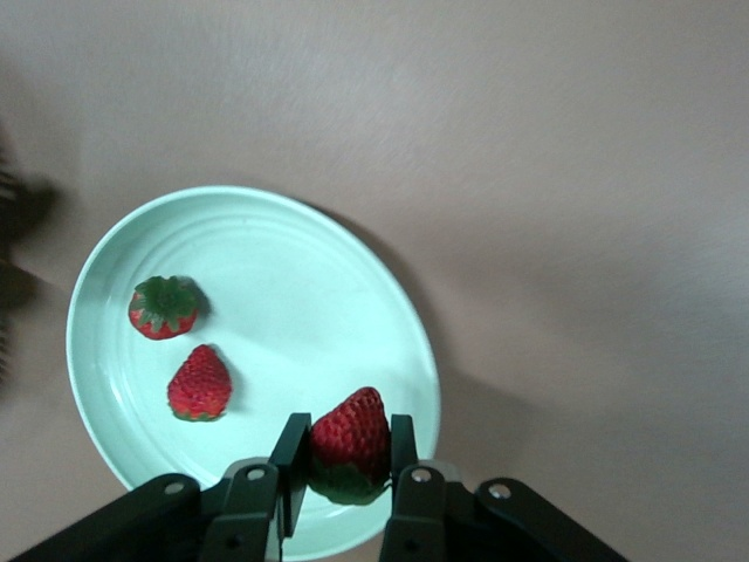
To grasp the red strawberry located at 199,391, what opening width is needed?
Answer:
About 3 cm across.
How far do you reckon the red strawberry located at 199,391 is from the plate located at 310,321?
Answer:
Somewhere around 7 cm.
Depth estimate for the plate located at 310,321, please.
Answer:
About 23 cm.
